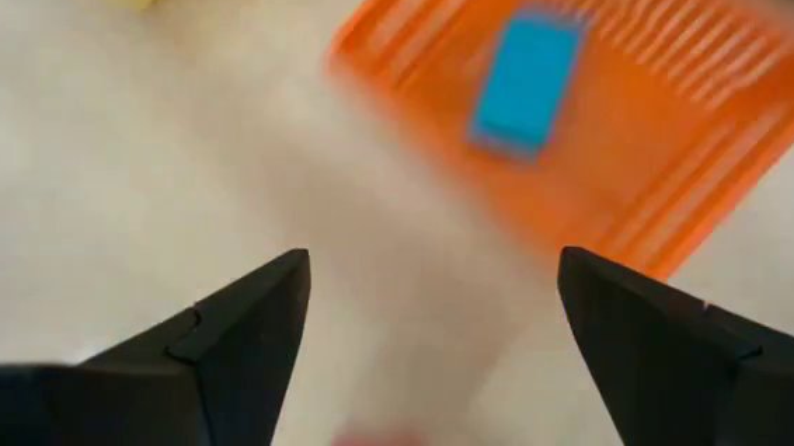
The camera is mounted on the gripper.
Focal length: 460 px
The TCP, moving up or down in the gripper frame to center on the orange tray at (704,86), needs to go 29 millimeters up.
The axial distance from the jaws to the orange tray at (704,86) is 105 millimeters.
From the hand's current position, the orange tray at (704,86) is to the right.
